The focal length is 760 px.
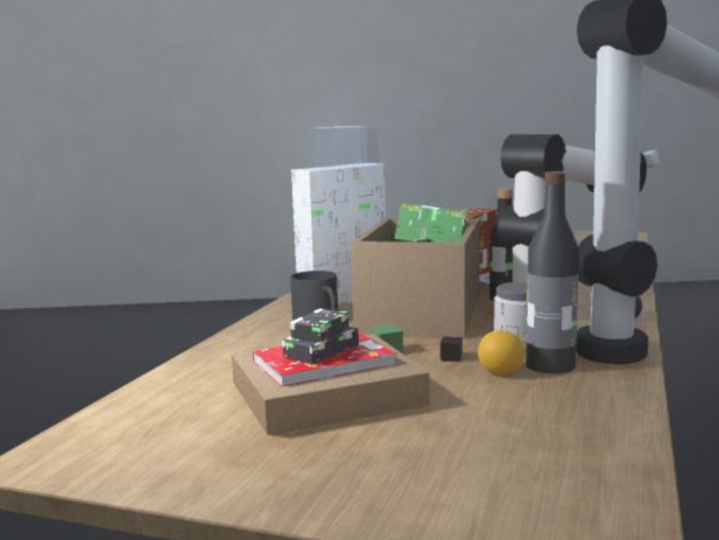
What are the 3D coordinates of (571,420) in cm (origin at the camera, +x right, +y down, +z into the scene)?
(27.5, 19.5, 98.3)

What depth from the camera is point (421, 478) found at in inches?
33.13

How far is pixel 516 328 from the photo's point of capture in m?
1.253

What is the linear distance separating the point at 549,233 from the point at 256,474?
553mm

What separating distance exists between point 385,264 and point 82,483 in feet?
2.132

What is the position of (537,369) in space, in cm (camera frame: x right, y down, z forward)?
(27.3, 15.2, 116.2)

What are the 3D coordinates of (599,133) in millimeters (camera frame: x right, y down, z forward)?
(364, -207, 1151)

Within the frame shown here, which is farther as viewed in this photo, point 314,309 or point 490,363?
point 314,309

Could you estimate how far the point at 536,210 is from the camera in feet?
4.599

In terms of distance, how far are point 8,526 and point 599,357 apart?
1755mm

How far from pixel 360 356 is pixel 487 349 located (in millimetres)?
203

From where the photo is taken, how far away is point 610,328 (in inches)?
47.13

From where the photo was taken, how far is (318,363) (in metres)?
1.038

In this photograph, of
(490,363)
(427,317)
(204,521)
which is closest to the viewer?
(204,521)

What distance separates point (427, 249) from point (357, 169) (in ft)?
1.092

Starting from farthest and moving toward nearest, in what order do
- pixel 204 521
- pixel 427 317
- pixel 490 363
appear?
pixel 427 317 → pixel 490 363 → pixel 204 521

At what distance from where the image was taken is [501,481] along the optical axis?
0.831m

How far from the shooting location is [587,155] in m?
1.438

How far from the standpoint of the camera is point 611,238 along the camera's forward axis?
3.832ft

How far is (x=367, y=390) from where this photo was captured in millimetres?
1008

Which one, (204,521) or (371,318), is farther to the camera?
(371,318)

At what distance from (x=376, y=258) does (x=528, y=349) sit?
1.043 ft
